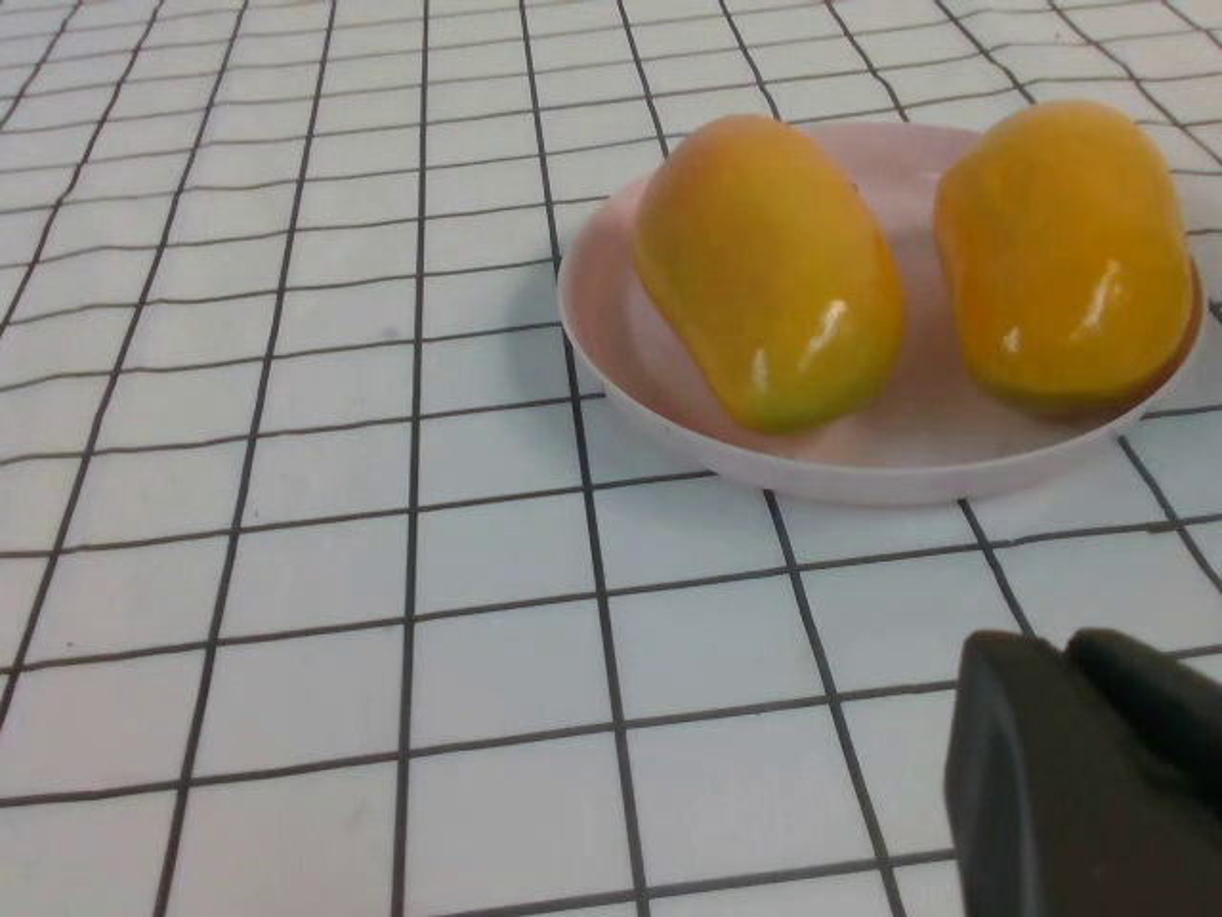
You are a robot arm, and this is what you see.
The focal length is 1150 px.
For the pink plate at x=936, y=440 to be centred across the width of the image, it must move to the left.
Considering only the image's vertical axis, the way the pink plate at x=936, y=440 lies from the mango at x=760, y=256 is down.
